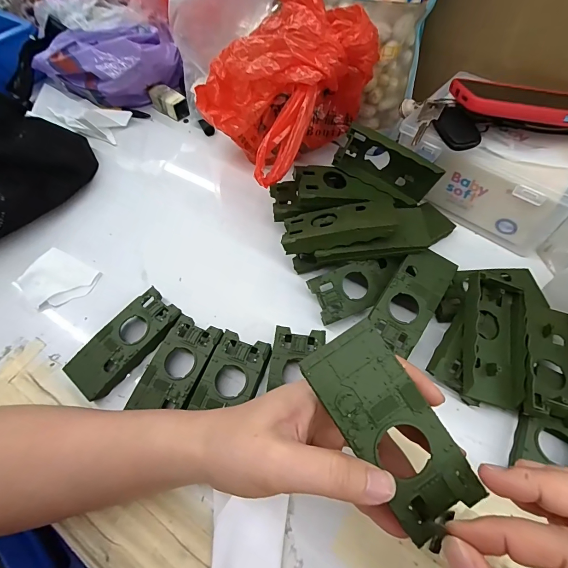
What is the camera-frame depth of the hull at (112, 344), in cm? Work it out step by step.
Edges: (81, 392), (172, 304)
Real size across the view ≈ 11.8 cm
Size in pixels = √((172 − 81)² + (392 − 304)²) = 127 px
Focal length ≈ 340 px
Depth = focal length × real size / size in pixels = 340 × 11.8 / 127 = 31.6 cm
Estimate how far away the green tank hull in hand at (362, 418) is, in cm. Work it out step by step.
Edges: (322, 346), (443, 530)
Real size across the view ≈ 11.3 cm
Size in pixels = √((443 − 322)² + (530 − 346)²) = 220 px
Depth = focal length × real size / size in pixels = 340 × 11.3 / 220 = 17.5 cm
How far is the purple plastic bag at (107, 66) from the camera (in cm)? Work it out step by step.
Edges: (32, 66), (181, 59)
Real size across the view ≈ 21.7 cm
Size in pixels = √((181 − 32)² + (66 − 59)²) = 149 px
Depth = focal length × real size / size in pixels = 340 × 21.7 / 149 = 49.5 cm
